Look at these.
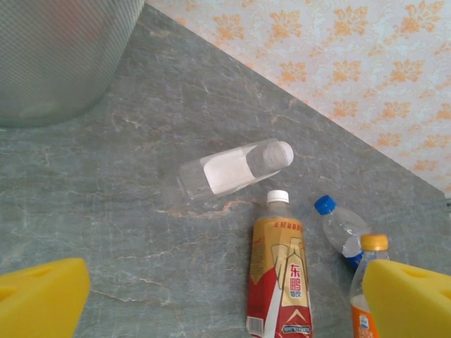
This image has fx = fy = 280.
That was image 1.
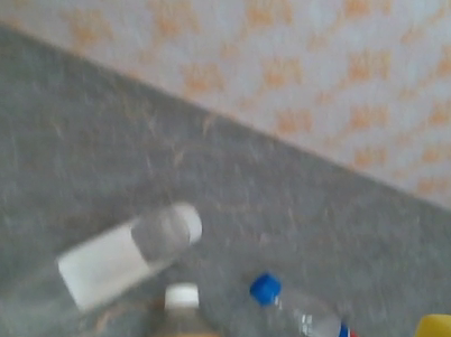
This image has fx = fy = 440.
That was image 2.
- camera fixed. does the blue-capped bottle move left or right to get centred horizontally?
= left
